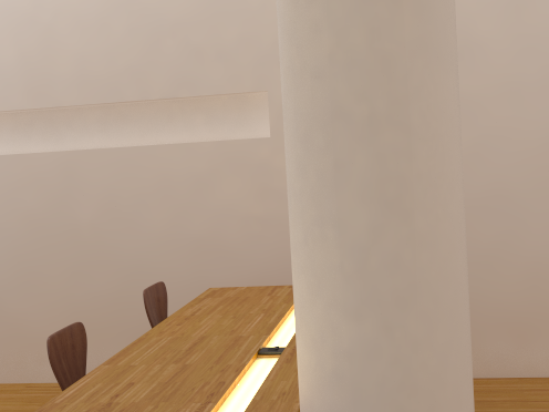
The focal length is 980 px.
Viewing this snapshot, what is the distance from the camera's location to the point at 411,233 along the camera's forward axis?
2.25 metres

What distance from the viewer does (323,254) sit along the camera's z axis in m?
2.30

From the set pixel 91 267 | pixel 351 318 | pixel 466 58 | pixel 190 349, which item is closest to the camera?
pixel 351 318

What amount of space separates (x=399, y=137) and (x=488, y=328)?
3.40 metres

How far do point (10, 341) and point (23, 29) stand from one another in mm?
1868

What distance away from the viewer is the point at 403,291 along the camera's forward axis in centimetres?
225

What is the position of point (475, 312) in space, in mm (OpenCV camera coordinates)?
(1086, 580, 5424)

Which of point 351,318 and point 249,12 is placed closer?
point 351,318

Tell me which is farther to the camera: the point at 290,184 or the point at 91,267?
the point at 91,267

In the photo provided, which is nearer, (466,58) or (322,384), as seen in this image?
(322,384)

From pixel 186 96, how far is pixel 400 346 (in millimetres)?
3535

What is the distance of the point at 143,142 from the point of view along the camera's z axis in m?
5.85

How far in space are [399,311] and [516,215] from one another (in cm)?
327

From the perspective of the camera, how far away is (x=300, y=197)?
235 cm

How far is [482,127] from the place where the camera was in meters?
5.36

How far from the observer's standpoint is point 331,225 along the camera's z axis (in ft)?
7.48

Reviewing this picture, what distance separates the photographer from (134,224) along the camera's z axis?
18.6 feet

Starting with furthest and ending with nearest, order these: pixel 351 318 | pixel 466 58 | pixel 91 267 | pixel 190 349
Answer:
pixel 91 267, pixel 466 58, pixel 190 349, pixel 351 318

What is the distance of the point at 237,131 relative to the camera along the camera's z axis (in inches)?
227

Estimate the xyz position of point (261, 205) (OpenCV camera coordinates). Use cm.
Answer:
(-7, 0, 555)

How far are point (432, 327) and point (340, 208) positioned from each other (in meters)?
0.34

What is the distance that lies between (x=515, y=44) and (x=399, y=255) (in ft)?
11.0

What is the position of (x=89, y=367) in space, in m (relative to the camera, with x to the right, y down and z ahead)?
(-1.10, 0.96, 5.77)
